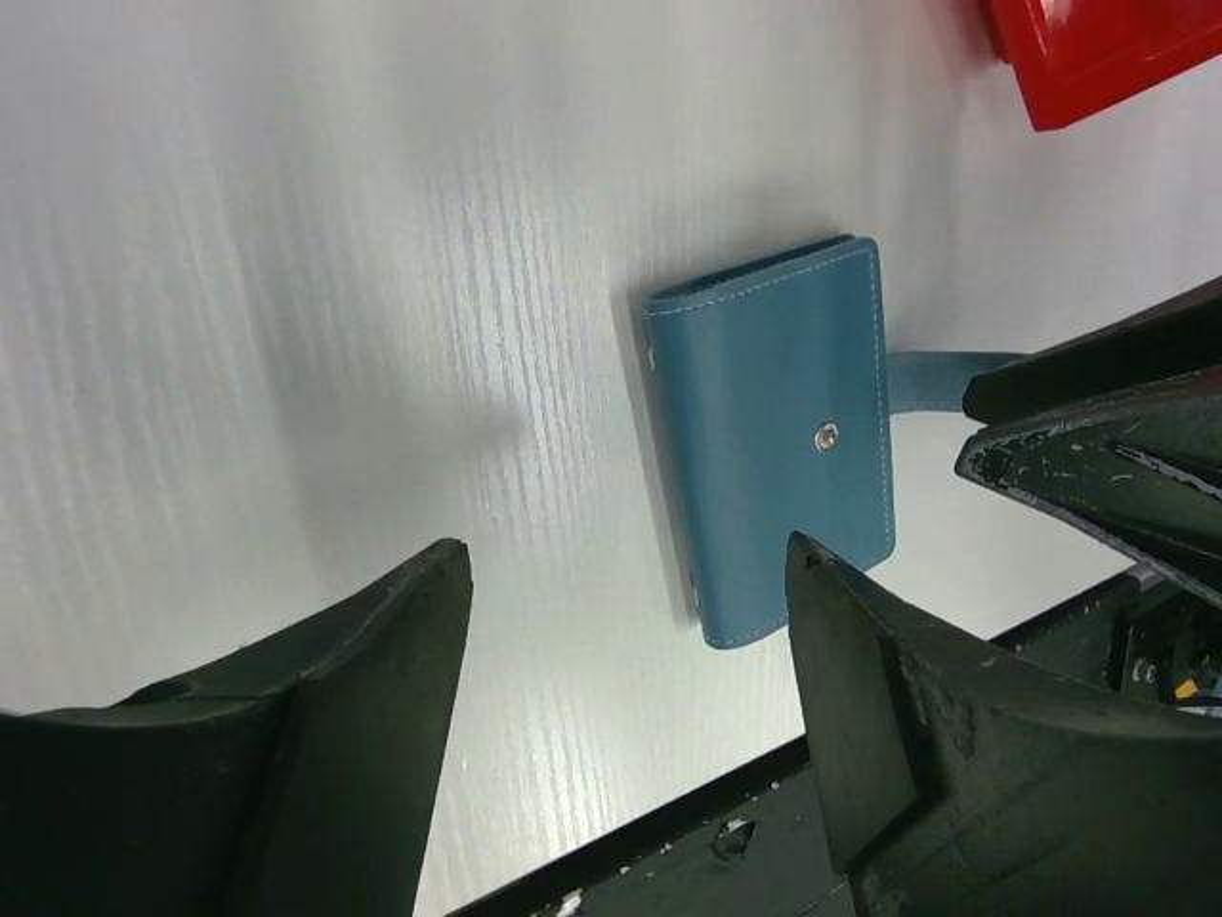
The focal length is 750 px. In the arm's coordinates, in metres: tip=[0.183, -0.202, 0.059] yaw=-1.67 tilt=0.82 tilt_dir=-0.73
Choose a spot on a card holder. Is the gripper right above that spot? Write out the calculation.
Card holder: at (783, 390)
Where the gripper would land: (525, 498)
Error right in the image ~ 0.069 m
Error up in the image ~ 0.023 m
Image right, in the arm's axes = (cos(yaw), sin(yaw)) = (cos(-1.67), sin(-1.67)) = (-0.099, -0.995)
Image up, in the arm's axes = (-sin(yaw), cos(yaw)) = (0.995, -0.099)
Move = error right * image right + error up * image up = 0.069 * (-0.099, -0.995) + 0.023 * (0.995, -0.099) = (0.016, -0.071) m
New position = tip + move = (0.183, -0.202) + (0.016, -0.071) = (0.199, -0.273) m
Length of the move = sqrt(0.016**2 + (-0.071)**2) = 0.073 m
Lined up (within 0.02 m)? 0.073 >= 0.02, so no
